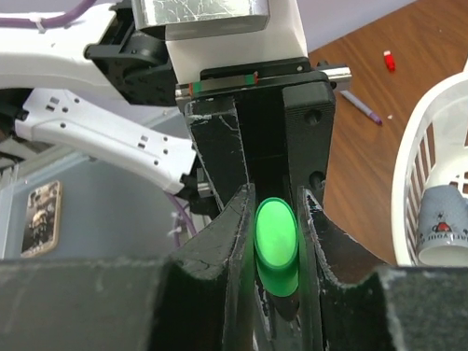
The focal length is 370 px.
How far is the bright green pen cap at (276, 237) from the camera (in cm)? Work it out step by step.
Actual span ≈ 3.2 cm
Opposite edges: (276, 198), (276, 295)
Span in the image = 295 − 198 = 97 px
Depth = focal length × actual span / span in the image = 370 × 3.2 / 97 = 12.2 cm
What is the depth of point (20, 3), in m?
0.561
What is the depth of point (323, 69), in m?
0.165
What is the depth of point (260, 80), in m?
0.158
